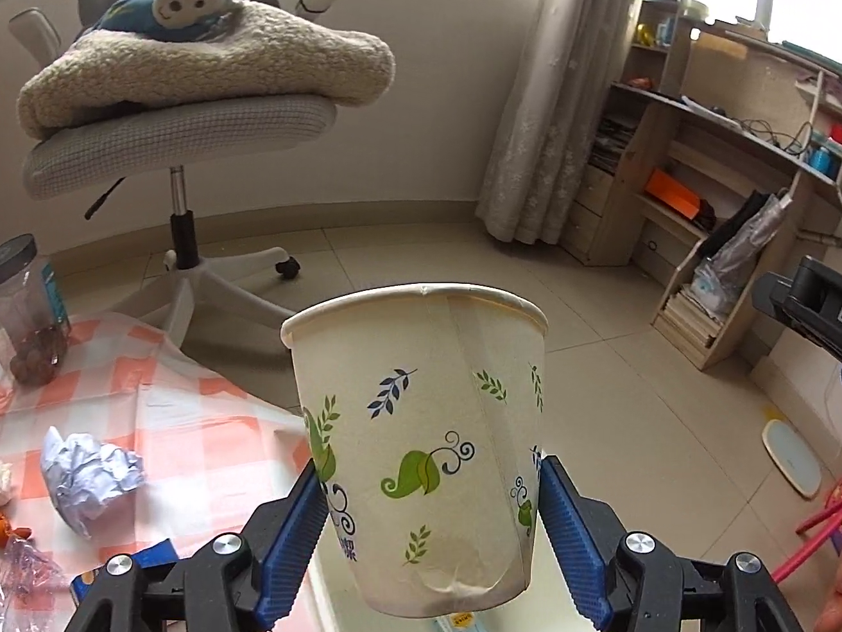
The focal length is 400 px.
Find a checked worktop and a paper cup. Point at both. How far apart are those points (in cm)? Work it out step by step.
Checked worktop: pixel (197, 417), depth ~ 32.5 cm
Paper cup: pixel (421, 450), depth ~ 8.8 cm
Difference in the image plane ~ 22.2 cm
Depth difference = 32.5 - 8.8 = 23.7 cm
Straight-line distance = sqrt(difference in the image plane**2 + depth difference**2) = sqrt(22.2**2 + 23.7**2) = 32.5 cm
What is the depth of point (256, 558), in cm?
7.2
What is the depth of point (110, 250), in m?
0.921
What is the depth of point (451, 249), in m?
1.279
